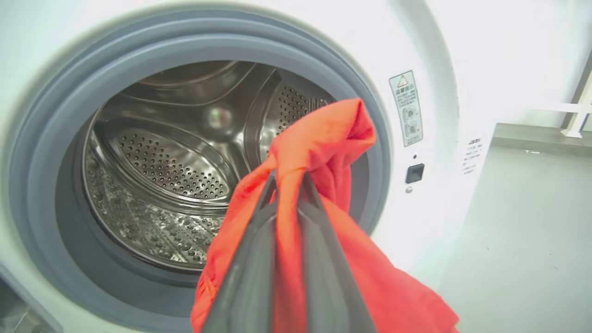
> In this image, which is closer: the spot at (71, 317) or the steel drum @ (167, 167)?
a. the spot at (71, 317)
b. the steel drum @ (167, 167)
a.
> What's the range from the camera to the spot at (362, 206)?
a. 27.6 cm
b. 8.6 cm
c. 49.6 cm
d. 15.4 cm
a.
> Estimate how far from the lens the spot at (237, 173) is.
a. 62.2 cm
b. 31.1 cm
a.
